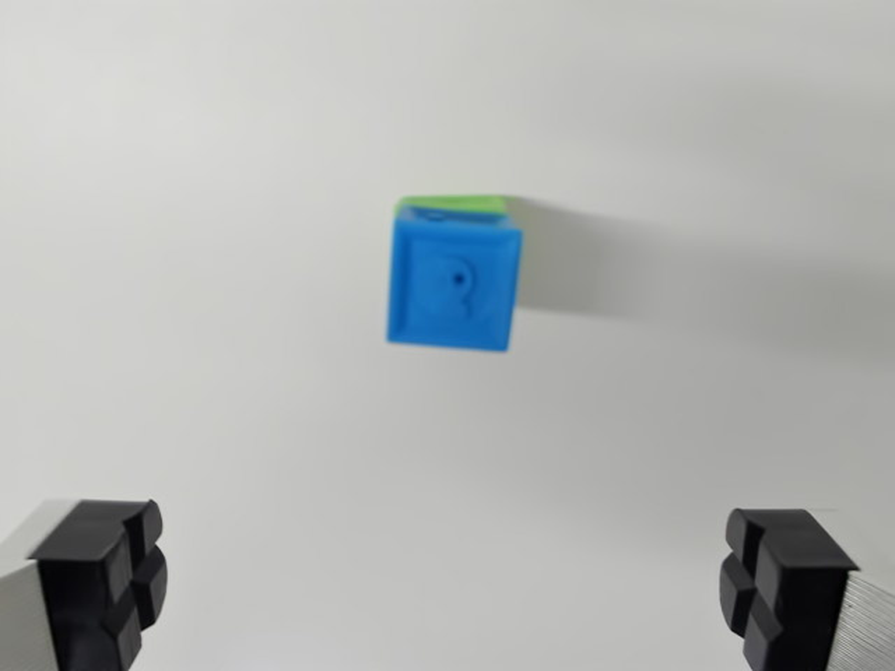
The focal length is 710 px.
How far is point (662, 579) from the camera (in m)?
0.447
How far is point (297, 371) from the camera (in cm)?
41.1
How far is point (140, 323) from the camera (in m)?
0.403
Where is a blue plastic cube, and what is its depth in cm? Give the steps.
Position in the image: (455, 259)
Opposite edges: (392, 273), (516, 283)
Size in the image = sqrt((516 - 392)**2 + (283 - 273)**2) = 124 px
Real size ~ 5.2 cm
Depth = focal length * real size / size in the image = 710 * 5.2 / 124 = 29.8 cm
